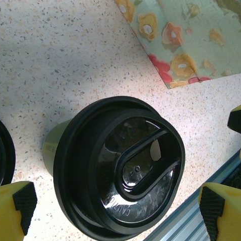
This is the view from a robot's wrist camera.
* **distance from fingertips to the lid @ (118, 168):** 0.02 m
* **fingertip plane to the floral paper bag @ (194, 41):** 0.19 m
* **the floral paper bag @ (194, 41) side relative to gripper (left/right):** right
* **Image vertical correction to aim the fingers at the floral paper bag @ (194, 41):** up
